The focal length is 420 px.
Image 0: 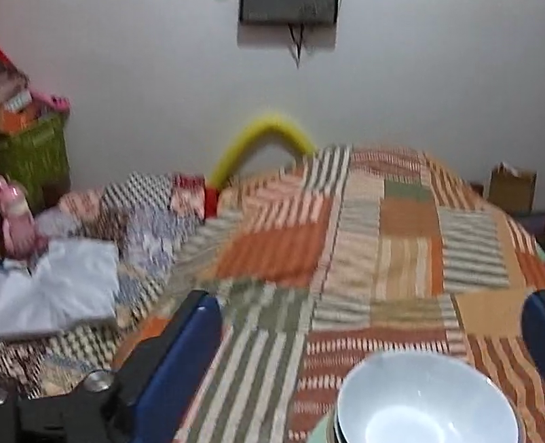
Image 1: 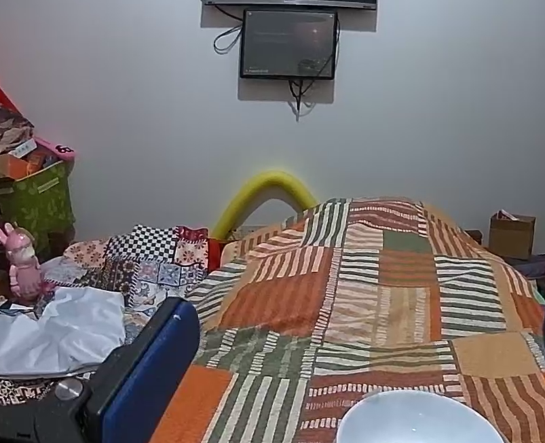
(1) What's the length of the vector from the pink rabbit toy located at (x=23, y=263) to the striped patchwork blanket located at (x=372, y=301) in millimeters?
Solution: 922
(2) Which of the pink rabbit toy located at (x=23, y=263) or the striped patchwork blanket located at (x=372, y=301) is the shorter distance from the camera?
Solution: striped patchwork blanket
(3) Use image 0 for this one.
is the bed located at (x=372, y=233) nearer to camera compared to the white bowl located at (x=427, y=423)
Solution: No.
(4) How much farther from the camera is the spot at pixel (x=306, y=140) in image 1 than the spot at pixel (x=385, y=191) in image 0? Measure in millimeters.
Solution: 924
